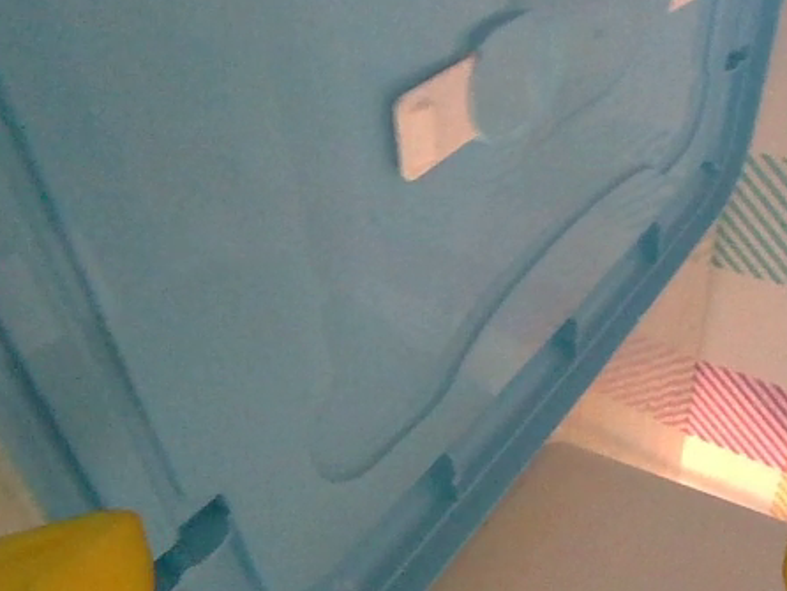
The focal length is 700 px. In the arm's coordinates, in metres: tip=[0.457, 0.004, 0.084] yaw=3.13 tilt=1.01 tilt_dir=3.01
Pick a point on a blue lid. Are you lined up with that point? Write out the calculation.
Blue lid: at (297, 346)
Where the gripper would land, going straight down: (181, 395)
Offset right in the picture ≈ 0.026 m
Offset up in the picture ≈ -0.006 m (measured parallel to the ground, though from here the point appears above the landing spot)
Picture right, in the arm's axes = (cos(yaw), sin(yaw)) = (cos(3.13), sin(3.13)) = (-1.000, 0.012)
Picture up, in the arm's axes = (-sin(yaw), cos(yaw)) = (-0.012, -1.000)
Move = offset right × picture right + offset up × picture up = 0.026 × (-1.000, 0.012) + (-0.006) × (-0.012, -1.000) = (-0.026, 0.006) m
Target = tip + move = (0.457, 0.004) + (-0.026, 0.006) = (0.431, 0.010) m
Length of the move = √((-0.026)² + 0.006²) = 0.027 m
Lined up (within 0.02 m)? 0.027 ≥ 0.02, so no
